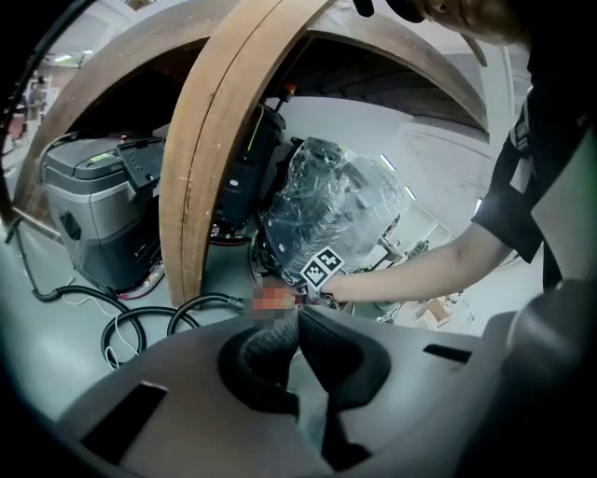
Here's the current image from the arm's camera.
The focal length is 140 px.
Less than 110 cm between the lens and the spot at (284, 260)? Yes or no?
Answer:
Yes.
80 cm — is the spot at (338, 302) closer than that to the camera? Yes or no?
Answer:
Yes.
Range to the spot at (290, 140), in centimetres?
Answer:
141.4 cm.
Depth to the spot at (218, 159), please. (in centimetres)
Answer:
27.6 cm.
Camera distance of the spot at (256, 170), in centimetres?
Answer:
89.2 cm.
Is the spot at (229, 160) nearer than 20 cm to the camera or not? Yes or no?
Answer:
No.
